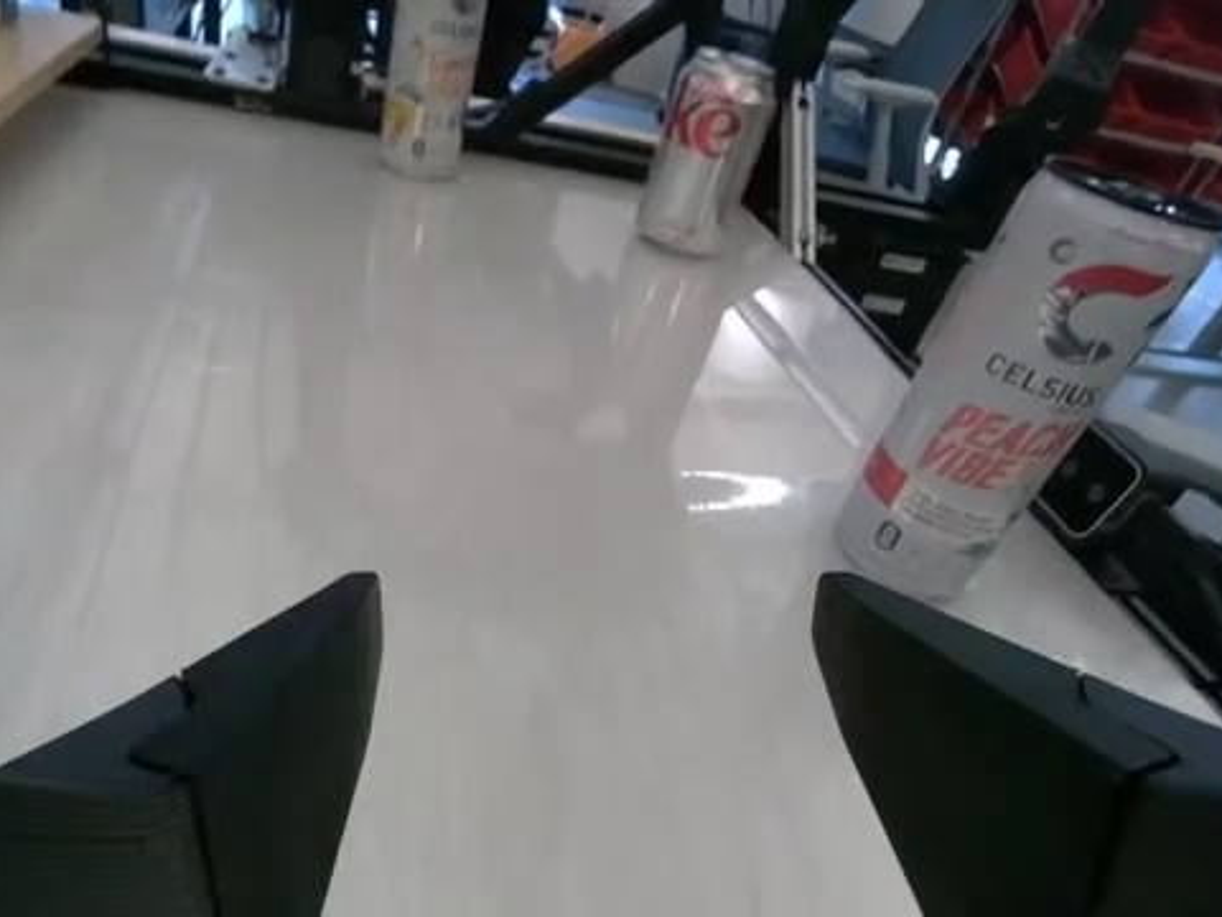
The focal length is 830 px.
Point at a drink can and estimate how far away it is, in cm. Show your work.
Location: (423, 54)
Edges: (388, 81), (469, 92)
Size in the image = √((469 − 388)² + (92 − 81)²) = 82 px
Actual size ≈ 5.3 cm
Depth = focal length × actual size ÷ size in the image = 830 × 5.3 ÷ 82 = 53.6 cm
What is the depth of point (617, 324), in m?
0.466
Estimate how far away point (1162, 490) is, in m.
0.349
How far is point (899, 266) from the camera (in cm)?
74.6
